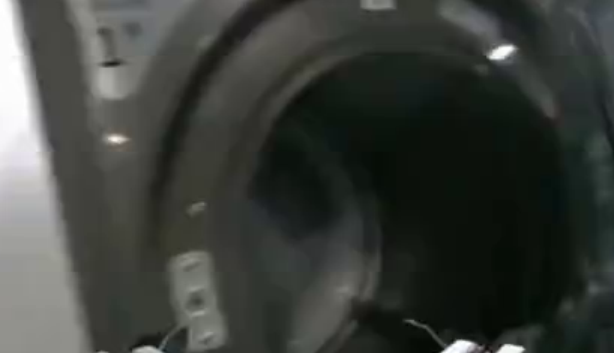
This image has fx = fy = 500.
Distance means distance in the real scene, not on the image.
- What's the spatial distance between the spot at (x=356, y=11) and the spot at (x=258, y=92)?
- It's about 12.4 cm.
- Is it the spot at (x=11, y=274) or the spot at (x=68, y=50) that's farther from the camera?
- The spot at (x=11, y=274) is the farther one.
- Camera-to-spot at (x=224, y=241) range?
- It's about 42.4 cm away.
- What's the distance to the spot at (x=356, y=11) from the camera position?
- Looks like 47.6 cm.
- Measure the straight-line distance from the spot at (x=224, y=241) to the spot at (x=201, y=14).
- Around 19.3 cm.
